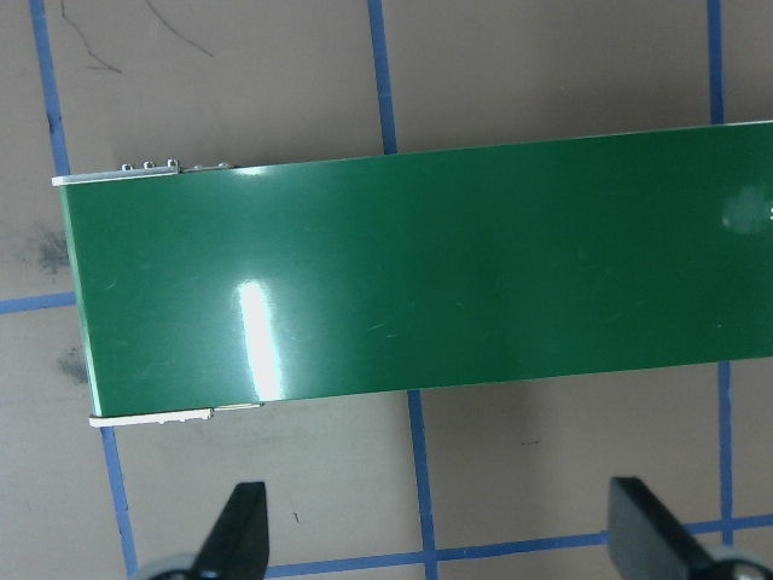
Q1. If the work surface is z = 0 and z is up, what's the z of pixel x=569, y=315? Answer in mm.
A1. 67mm

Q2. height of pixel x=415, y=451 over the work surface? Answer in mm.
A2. 0mm

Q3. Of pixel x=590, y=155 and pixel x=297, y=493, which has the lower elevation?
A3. pixel x=297, y=493

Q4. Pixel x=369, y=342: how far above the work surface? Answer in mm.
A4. 67mm

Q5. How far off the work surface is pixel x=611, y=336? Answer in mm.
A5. 68mm

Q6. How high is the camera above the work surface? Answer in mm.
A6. 423mm

